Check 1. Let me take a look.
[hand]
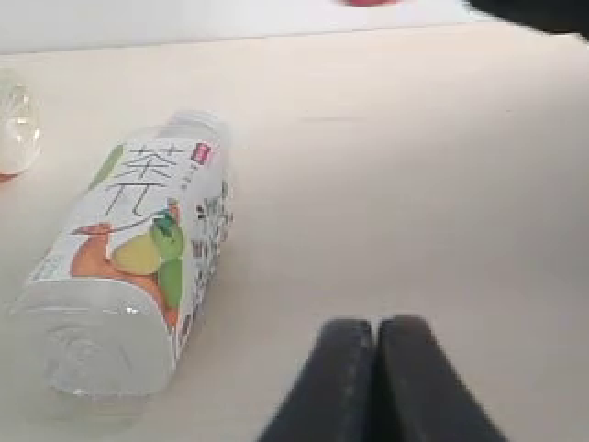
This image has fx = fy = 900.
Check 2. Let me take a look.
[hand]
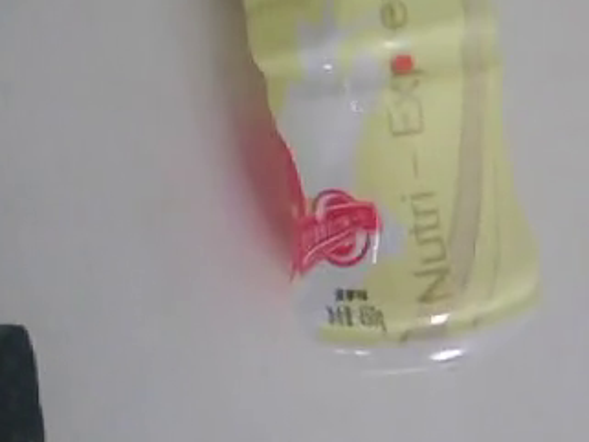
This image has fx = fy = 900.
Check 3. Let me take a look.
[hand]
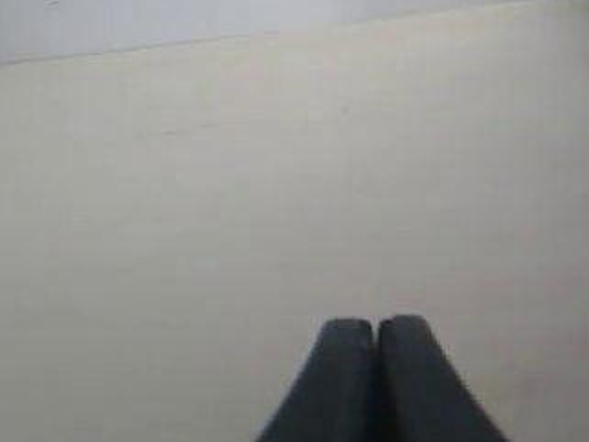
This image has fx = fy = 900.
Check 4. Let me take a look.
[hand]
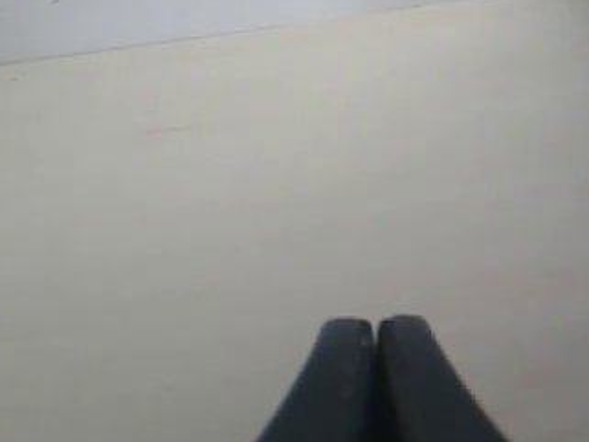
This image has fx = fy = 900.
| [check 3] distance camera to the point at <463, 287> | 41.8 centimeters |
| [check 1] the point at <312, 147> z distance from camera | 54.1 centimeters |
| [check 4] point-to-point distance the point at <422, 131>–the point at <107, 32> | 27.4 centimeters |
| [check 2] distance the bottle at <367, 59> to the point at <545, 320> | 13.2 centimeters |
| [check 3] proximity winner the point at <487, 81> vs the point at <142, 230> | the point at <142, 230> |
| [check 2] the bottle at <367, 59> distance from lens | 20.3 centimeters |
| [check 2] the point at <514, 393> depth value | 29.4 centimeters |
